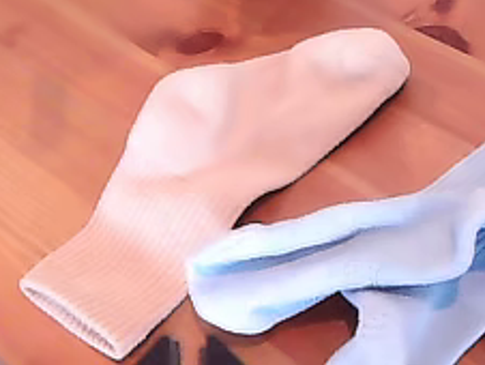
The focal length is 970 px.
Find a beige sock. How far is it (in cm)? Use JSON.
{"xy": [228, 132], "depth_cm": 48.8}
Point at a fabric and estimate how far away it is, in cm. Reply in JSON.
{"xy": [432, 260], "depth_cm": 38.9}
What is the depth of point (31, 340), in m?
0.459
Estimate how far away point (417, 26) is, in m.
0.518
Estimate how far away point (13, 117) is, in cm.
54.5
